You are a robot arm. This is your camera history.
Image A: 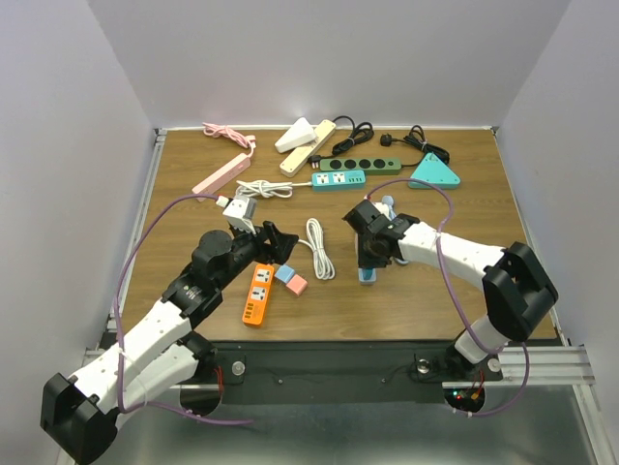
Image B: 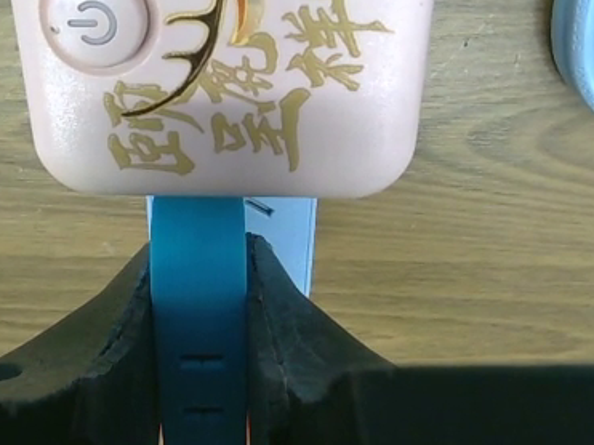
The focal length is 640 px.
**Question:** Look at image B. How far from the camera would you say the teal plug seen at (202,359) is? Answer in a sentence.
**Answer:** That's 11.8 cm.

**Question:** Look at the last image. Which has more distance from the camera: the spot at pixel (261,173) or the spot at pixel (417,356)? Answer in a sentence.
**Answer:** I think the spot at pixel (417,356).

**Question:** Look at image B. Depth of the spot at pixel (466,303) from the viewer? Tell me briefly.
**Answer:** Somewhere near 21.8 cm.

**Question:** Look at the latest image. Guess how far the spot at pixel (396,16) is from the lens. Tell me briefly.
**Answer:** Roughly 8.0 cm.

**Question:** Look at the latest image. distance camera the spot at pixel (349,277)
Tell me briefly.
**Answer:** 21.0 cm.

